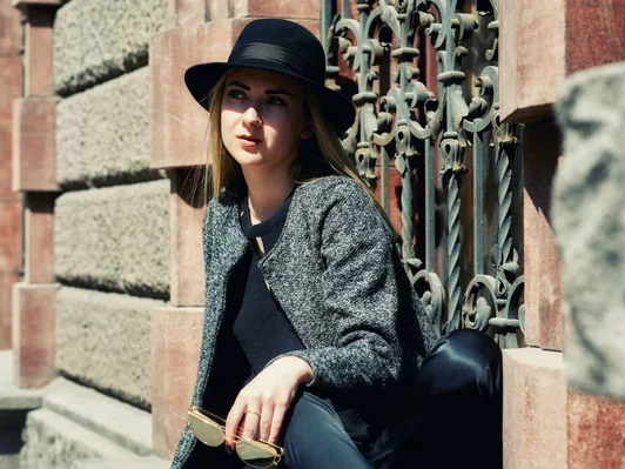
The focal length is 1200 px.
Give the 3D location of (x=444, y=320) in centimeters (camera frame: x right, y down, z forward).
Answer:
(41, 27, 373)

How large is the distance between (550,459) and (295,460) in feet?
1.69

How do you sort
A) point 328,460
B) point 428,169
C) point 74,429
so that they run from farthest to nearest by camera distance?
point 74,429 > point 428,169 > point 328,460

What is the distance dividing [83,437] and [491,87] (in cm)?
328

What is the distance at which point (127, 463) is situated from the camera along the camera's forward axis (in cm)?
491

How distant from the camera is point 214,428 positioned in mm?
2637

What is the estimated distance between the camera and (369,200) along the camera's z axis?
281 centimetres

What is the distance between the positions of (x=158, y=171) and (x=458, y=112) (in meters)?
2.12

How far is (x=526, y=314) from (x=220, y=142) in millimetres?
964

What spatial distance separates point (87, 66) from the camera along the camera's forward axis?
6.23 m

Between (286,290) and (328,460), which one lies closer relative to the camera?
(328,460)

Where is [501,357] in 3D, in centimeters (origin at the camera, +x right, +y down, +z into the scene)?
(43, 28, 270)

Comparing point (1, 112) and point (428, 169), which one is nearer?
point (428, 169)

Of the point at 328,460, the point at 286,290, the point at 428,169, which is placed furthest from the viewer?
the point at 428,169

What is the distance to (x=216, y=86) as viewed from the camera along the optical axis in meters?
3.10

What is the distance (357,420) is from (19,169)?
15.5 ft

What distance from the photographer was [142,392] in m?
5.35

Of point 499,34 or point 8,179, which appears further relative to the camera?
point 8,179

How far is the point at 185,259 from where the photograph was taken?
4.57 m

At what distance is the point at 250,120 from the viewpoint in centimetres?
295

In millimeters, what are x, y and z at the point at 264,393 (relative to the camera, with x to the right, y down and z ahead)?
(-96, 319, 2406)

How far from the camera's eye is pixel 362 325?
2.54 metres

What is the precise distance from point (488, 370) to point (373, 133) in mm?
1491
